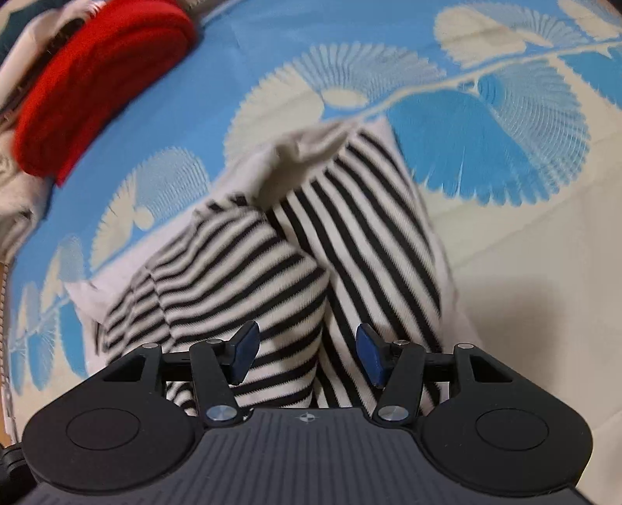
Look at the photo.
For my depth test, please say which of pixel (x=136, y=165) and pixel (x=287, y=228) is the farther object. Return JSON.
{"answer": "pixel (x=136, y=165)"}
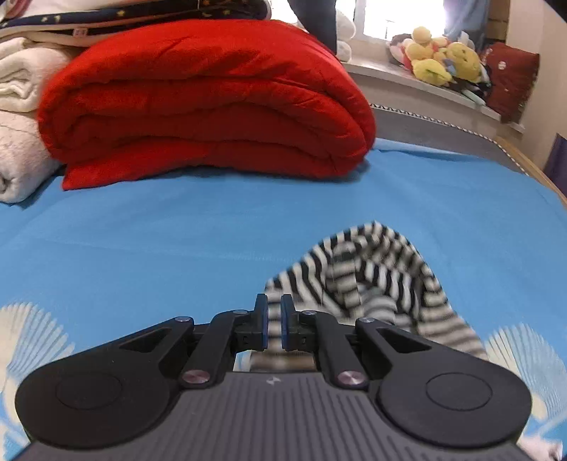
For my depth test, please say which of pixel (x=234, y=153) and pixel (x=166, y=256) is the farther object. Return JSON.
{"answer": "pixel (x=234, y=153)"}
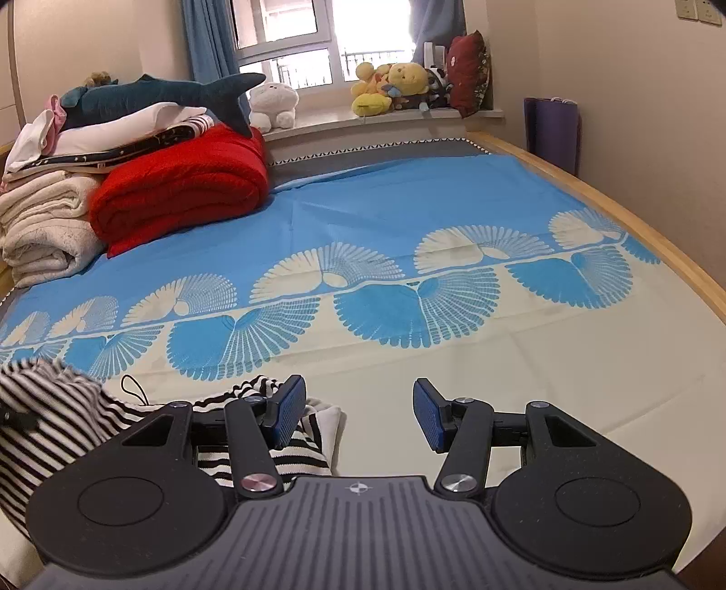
For my depth test, please say which of pixel (x=612, y=413) and pixel (x=273, y=53) is the farther object. Return JSON.
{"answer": "pixel (x=273, y=53)"}
